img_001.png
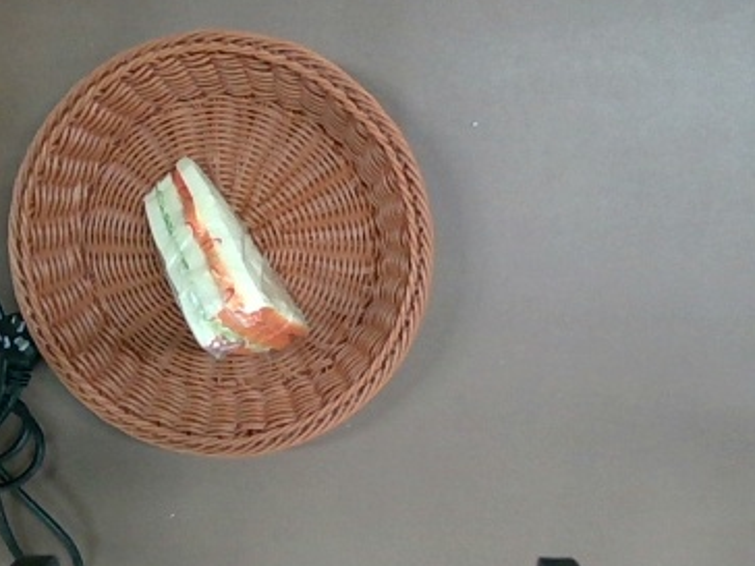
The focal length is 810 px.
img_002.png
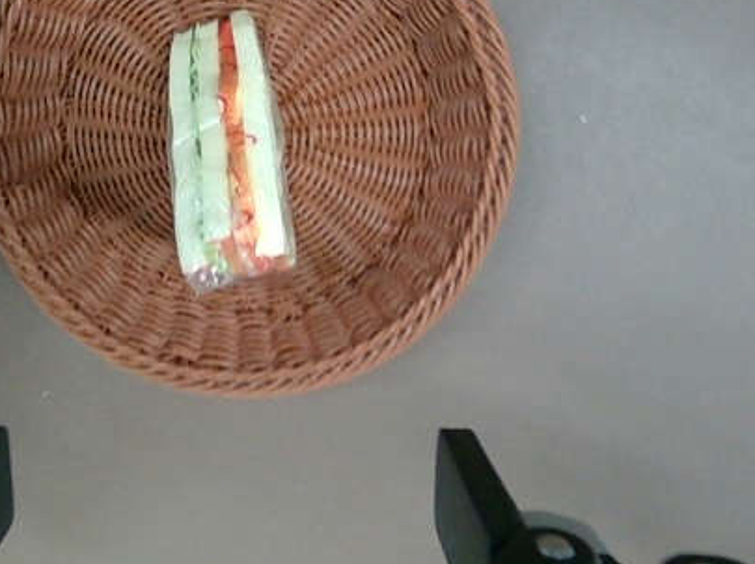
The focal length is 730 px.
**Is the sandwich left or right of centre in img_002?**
Left

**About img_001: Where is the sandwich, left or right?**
Left

